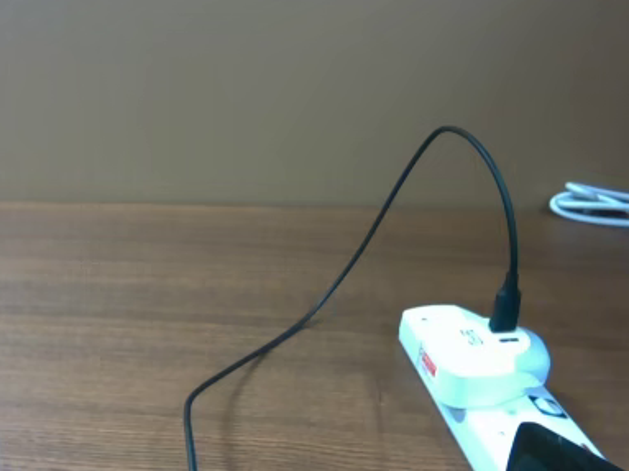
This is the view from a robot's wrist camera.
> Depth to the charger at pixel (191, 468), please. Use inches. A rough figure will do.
~11 in
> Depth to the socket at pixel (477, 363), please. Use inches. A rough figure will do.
~12 in
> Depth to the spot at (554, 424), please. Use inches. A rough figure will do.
~12 in
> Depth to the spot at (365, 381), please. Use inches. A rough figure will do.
~14 in
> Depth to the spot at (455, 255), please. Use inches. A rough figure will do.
~21 in
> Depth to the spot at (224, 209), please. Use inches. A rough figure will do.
~24 in
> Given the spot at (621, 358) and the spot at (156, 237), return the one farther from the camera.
the spot at (156, 237)
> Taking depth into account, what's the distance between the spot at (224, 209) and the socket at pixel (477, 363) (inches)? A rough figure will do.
~15 in
